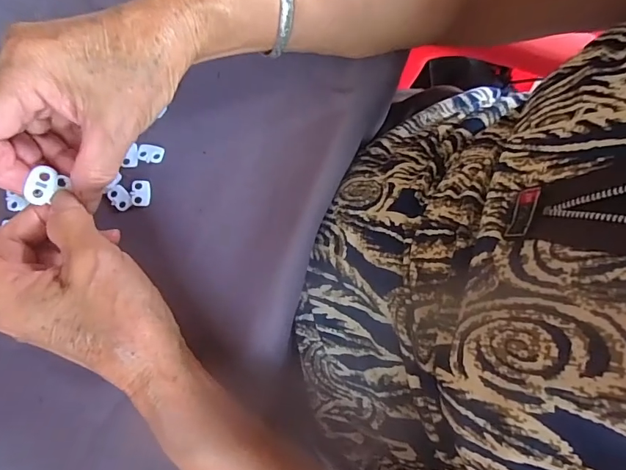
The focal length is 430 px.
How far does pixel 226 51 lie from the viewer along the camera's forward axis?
25.3cm

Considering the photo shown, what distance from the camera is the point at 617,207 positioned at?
0.172 meters

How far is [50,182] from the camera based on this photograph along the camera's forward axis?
0.230 m

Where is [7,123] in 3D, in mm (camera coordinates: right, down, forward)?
(-148, -54, 195)

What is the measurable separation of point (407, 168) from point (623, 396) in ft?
0.606

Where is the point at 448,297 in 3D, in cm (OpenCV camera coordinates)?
(6.9, 3.2, 22.9)

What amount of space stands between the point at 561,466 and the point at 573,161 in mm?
124

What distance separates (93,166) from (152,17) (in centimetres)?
8.3

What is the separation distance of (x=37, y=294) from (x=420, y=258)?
0.656 feet

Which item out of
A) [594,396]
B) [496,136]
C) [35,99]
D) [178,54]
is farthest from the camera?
[496,136]

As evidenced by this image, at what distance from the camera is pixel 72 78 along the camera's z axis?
19.9 centimetres

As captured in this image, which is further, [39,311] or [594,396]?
[39,311]

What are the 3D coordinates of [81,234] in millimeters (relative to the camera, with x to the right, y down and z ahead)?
(-116, 0, 206)

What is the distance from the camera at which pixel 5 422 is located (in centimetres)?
25.9

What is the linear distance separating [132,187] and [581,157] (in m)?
0.260

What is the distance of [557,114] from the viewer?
21.8 centimetres

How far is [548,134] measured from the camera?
218 mm

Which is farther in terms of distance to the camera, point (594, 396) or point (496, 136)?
point (496, 136)

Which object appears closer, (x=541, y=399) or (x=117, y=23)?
(x=541, y=399)

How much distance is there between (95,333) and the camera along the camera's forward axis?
0.192 meters

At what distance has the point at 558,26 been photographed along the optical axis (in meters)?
0.295

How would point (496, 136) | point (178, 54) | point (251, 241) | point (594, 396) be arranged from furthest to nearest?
point (251, 241)
point (496, 136)
point (178, 54)
point (594, 396)

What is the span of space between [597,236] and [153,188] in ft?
0.835
